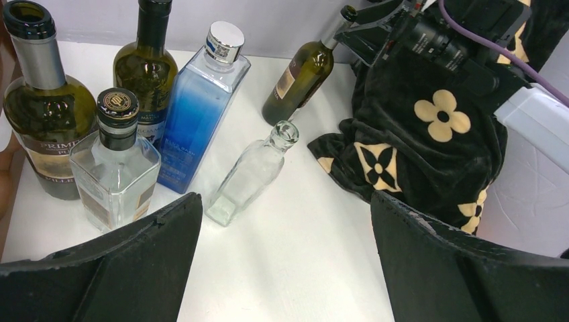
camera-to-dark bottle located at (x=145, y=70) distance: 335mm.
fingertip plane to the wine bottle located at (x=48, y=100): 133mm.
the wine bottle located at (x=48, y=100) horizontal side vs hand: Left.
